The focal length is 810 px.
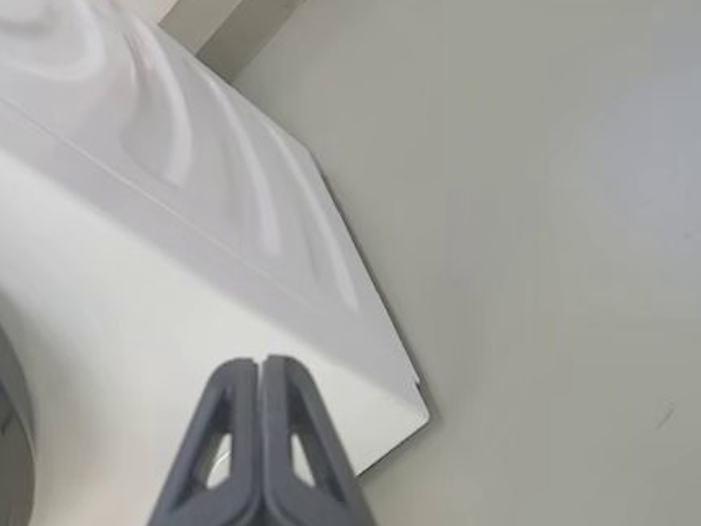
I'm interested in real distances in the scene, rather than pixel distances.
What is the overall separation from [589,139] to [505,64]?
0.481ft

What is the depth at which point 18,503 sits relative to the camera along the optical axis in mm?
467

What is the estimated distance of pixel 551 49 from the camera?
727 mm

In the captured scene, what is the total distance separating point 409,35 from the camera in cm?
89.3

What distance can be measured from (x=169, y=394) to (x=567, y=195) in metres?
0.335

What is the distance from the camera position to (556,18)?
0.743m

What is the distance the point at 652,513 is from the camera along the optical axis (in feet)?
1.559

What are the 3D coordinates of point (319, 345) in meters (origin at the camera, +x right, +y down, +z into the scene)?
(-0.020, 0.053, 0.511)

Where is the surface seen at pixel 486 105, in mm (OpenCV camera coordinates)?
(121, -143, 750)

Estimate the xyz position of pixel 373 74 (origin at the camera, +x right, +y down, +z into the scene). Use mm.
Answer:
(24, -209, 901)

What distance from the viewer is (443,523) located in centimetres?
56.6

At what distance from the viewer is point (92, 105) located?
1.595 feet

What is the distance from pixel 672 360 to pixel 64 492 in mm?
401

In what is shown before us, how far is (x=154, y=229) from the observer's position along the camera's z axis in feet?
1.451

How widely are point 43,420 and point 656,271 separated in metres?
0.406

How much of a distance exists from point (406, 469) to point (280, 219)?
20.9cm

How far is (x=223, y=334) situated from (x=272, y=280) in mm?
57

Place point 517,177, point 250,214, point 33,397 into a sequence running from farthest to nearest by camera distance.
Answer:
1. point 517,177
2. point 250,214
3. point 33,397

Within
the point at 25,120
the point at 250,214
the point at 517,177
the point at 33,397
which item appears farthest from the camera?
the point at 517,177

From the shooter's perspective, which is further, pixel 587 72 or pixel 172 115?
pixel 587 72

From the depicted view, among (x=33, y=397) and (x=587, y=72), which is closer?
(x=33, y=397)

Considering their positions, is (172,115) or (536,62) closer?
(172,115)

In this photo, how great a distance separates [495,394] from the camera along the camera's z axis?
0.588 metres
